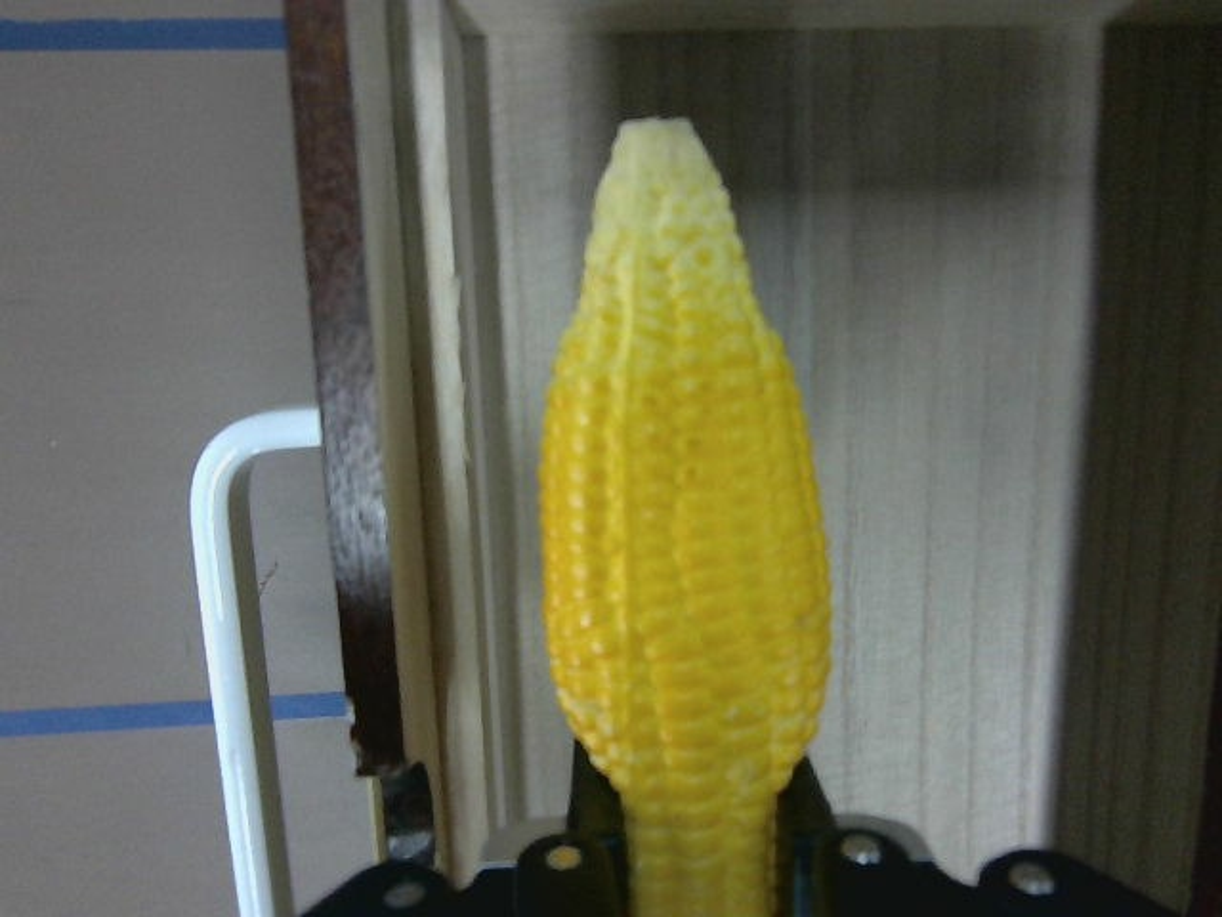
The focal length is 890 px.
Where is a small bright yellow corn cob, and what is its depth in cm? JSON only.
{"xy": [684, 568], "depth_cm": 12.5}
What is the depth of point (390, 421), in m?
0.148
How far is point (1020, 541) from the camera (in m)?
0.223
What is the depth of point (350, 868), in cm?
35.4
